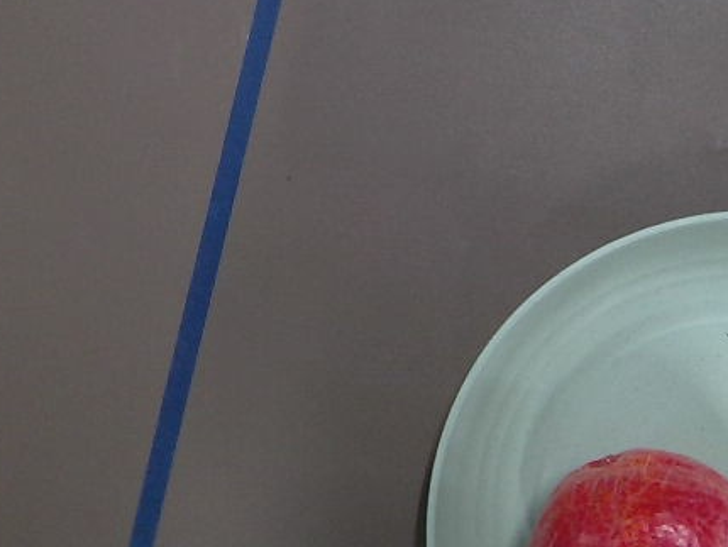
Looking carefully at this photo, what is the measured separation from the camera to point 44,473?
34.0 centimetres

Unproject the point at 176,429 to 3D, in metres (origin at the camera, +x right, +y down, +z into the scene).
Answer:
(-0.076, 0.064, 0.331)

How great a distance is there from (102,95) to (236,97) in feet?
0.193

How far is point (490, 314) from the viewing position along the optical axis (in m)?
0.308

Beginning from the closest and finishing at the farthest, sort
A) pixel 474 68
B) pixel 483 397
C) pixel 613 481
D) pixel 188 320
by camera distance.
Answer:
1. pixel 613 481
2. pixel 483 397
3. pixel 474 68
4. pixel 188 320

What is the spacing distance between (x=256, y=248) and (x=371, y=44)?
96 millimetres

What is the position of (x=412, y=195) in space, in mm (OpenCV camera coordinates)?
(19, -31, 313)

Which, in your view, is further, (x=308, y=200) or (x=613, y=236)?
(x=308, y=200)

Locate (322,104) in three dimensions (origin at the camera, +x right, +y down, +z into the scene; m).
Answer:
(-0.017, -0.070, 0.318)

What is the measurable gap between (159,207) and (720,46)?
235mm

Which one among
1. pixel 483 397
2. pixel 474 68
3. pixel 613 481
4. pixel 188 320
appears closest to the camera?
pixel 613 481

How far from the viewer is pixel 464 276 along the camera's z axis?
310mm

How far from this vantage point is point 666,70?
0.967ft

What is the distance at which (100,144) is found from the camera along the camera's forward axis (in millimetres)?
335

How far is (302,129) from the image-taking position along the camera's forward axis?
0.320 m

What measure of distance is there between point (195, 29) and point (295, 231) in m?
0.096

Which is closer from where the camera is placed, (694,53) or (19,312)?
(694,53)

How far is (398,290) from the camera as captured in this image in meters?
0.314

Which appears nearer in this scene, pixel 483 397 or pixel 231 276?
pixel 483 397

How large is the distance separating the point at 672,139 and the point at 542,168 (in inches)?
2.02

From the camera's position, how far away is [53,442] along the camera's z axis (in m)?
0.340

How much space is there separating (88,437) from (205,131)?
136mm

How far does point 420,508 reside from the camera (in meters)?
0.314
